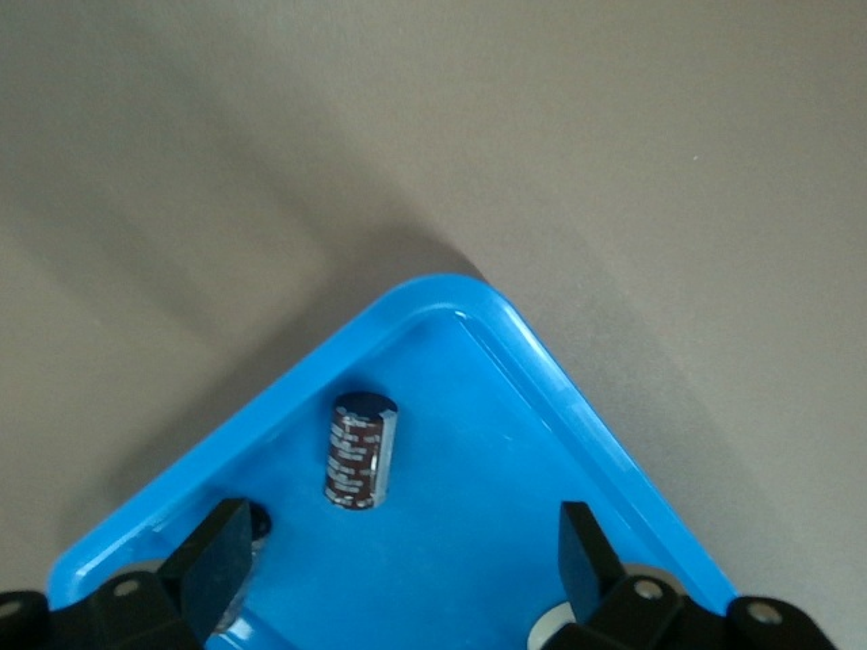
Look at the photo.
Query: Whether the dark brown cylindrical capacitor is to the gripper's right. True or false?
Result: False
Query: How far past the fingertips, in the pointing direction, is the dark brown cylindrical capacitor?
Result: 60 mm
